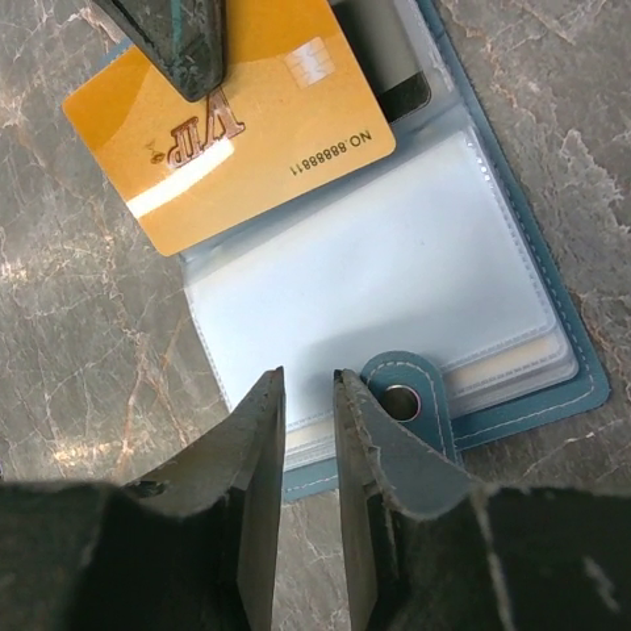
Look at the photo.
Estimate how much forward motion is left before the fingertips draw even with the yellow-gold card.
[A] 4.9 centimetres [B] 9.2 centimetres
A
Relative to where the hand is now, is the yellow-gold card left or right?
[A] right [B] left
B
